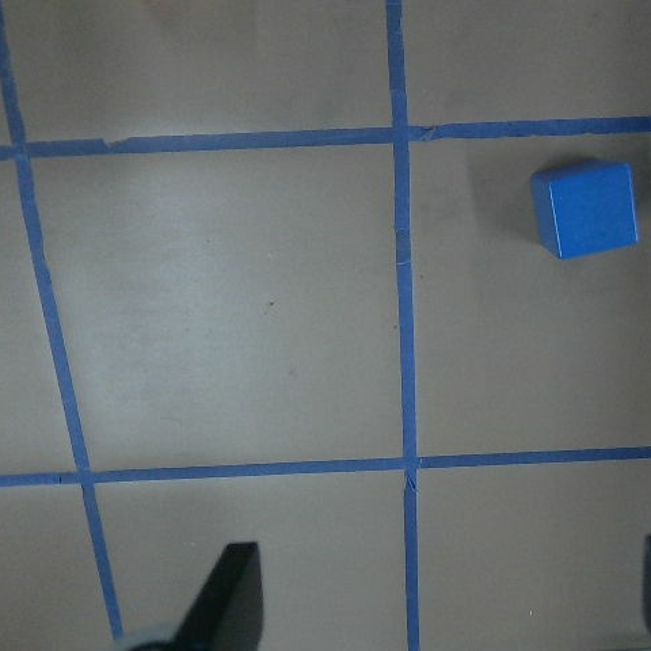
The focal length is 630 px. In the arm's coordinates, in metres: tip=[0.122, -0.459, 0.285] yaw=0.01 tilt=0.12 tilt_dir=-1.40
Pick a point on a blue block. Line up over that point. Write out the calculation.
Blue block: pixel (583, 202)
Going straight down, the gripper lands at: (410, 312)
Error right in the picture ≈ 0.103 m
Error up in the picture ≈ 0.075 m
Picture right, in the arm's axes = (cos(yaw), sin(yaw)) = (cos(0.01), sin(0.01)) = (1.000, 0.010)
Picture up, in the arm's axes = (-sin(yaw), cos(yaw)) = (-0.010, 1.000)
Move = error right × picture right + error up × picture up = 0.103 × (1.000, 0.010) + 0.075 × (-0.010, 1.000) = (0.102, 0.076) m
New position = tip + move = (0.122, -0.459) + (0.102, 0.076) = (0.224, -0.383) m
Length of the move = √(0.102² + 0.076²) = 0.127 m
Lined up already (within 0.02 m)? 0.127 ≥ 0.02, so no
